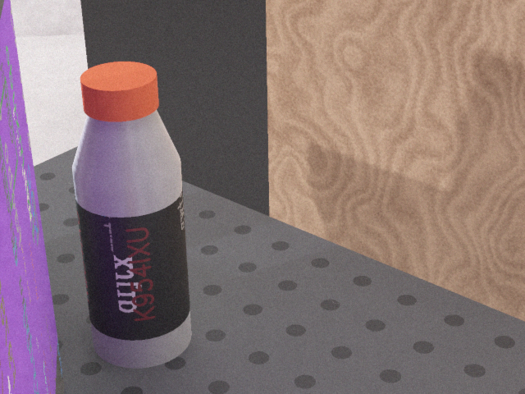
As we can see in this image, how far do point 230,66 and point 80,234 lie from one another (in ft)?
3.78

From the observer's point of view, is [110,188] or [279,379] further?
[279,379]

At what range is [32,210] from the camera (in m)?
0.37

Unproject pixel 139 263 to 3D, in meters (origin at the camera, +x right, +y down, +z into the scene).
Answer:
(-0.051, 0.027, 0.428)

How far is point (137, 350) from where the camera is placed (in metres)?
0.45

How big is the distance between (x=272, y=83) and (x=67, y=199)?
25.1 cm

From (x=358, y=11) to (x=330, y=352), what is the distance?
1.046ft

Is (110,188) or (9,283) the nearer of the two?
(9,283)

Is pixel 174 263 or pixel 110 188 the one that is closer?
pixel 110 188

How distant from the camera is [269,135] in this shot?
814 millimetres

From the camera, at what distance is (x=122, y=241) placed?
422 mm

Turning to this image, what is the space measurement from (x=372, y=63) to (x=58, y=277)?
29.9cm

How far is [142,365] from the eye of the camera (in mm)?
453

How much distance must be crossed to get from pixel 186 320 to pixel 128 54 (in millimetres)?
1301

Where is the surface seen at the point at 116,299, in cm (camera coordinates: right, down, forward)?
(-6.1, 4.3, 43.7)

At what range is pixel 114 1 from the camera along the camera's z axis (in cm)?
168.6

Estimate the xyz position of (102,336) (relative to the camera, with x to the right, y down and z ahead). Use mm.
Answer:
(-69, 61, 452)

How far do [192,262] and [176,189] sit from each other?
107mm

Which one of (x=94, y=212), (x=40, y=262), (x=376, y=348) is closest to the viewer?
(x=40, y=262)

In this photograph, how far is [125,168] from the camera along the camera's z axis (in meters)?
0.41

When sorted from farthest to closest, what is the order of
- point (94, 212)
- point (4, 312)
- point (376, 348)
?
point (376, 348) > point (94, 212) > point (4, 312)

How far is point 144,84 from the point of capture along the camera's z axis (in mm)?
403

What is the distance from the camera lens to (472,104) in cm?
67.8
